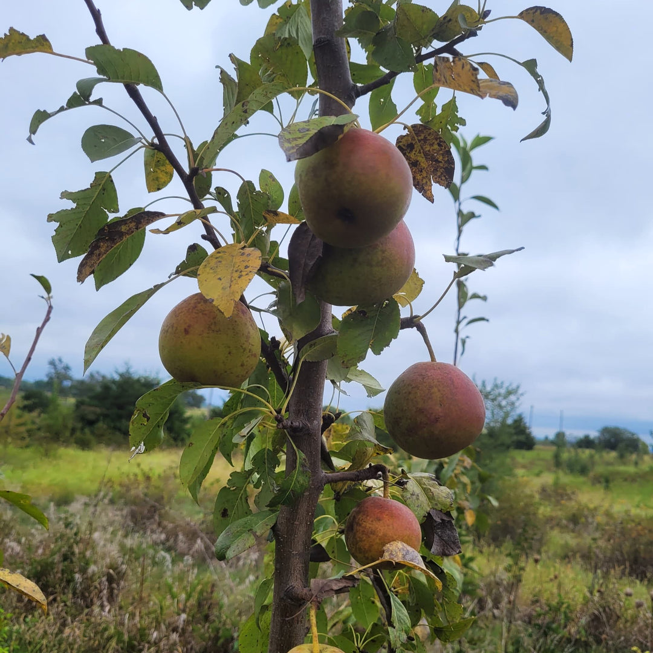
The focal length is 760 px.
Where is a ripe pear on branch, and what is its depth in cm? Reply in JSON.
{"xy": [354, 189], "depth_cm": 43.4}
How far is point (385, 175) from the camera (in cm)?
44.2
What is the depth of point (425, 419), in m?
0.524
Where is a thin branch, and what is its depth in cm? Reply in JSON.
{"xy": [418, 59], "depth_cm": 50.9}
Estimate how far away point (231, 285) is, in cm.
43.5
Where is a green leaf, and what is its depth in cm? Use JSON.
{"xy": [83, 216], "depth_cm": 53.1}
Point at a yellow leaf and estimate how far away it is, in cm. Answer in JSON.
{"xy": [399, 560], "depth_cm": 45.9}
